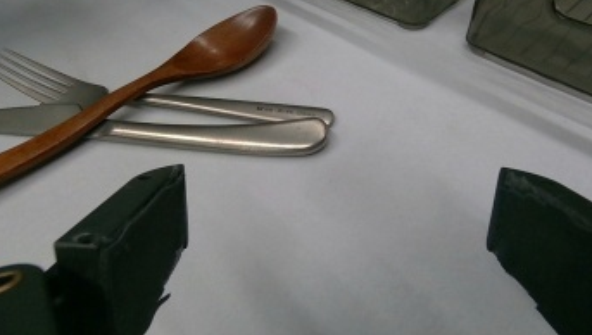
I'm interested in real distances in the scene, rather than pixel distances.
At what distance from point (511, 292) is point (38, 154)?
204mm

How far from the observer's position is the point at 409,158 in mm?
158

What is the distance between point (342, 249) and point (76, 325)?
0.302 ft

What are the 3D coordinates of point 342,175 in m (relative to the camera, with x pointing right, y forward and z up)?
(0.020, 0.158, -0.003)

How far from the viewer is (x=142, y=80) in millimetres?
195

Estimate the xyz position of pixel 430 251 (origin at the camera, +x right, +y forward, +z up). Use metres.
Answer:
(0.047, 0.132, -0.029)

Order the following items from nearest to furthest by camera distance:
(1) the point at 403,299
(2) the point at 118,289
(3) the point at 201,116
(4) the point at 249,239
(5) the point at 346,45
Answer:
(2) the point at 118,289 < (1) the point at 403,299 < (4) the point at 249,239 < (3) the point at 201,116 < (5) the point at 346,45

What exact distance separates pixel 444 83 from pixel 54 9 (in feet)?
0.982

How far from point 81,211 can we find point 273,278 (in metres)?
0.092

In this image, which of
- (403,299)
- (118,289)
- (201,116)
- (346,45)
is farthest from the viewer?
(346,45)

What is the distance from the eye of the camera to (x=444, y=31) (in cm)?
20.9

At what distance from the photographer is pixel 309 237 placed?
14.2 centimetres

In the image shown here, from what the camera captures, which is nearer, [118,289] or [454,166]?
[118,289]

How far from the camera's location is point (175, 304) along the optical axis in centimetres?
13.3

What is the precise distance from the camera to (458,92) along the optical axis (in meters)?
0.179

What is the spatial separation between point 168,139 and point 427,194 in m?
0.119

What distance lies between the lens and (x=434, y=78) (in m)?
0.186

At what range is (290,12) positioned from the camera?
0.795 feet

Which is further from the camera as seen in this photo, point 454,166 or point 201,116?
point 201,116

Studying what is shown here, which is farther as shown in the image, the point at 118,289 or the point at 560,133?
the point at 560,133

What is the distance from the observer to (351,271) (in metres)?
0.132

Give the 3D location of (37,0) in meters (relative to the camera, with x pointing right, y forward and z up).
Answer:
(-0.216, 0.309, 0.139)

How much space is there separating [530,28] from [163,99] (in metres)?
0.181
